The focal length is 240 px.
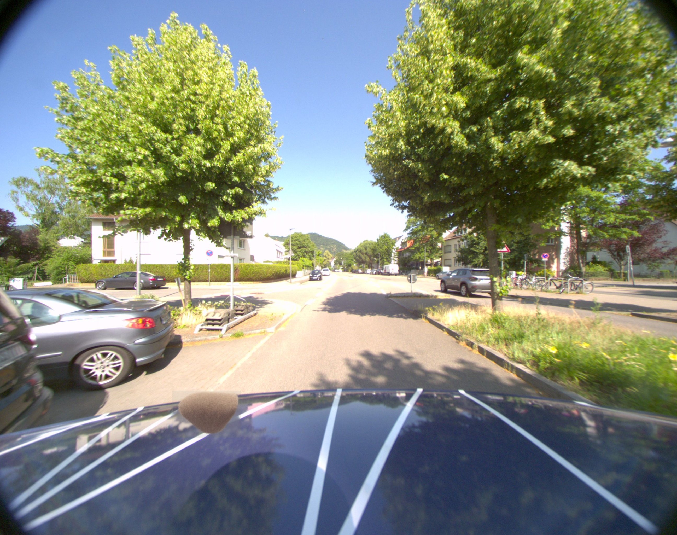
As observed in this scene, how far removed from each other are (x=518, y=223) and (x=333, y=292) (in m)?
11.7

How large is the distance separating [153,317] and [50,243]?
1956 inches

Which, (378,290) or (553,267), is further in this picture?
(553,267)

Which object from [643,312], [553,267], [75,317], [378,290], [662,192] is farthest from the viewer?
[553,267]

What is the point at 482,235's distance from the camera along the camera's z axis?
6244 millimetres

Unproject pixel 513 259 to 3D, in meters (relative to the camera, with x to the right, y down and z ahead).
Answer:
(20.52, -1.30, 28.13)

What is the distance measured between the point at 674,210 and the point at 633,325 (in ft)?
13.0

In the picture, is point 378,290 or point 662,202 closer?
point 662,202

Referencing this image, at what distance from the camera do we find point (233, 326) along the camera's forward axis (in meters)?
6.19

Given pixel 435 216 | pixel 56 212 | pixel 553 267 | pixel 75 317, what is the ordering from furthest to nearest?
pixel 56 212
pixel 553 267
pixel 435 216
pixel 75 317

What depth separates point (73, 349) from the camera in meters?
2.95

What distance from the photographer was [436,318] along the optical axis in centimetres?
696

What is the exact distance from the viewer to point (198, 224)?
19.7 feet

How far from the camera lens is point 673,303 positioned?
11.2m

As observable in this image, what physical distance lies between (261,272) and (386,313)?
16206 mm

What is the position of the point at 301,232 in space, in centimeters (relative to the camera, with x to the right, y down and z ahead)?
(-1078, -1038, 6582)

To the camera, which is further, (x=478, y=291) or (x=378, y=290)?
(x=378, y=290)

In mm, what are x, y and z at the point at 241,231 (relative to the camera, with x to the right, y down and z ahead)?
(-2595, -1016, 6270)

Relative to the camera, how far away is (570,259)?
109ft

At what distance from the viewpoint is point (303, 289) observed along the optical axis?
61.3 ft

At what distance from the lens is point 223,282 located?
20802mm

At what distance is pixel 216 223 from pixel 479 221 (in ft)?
22.3

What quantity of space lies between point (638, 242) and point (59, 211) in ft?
250
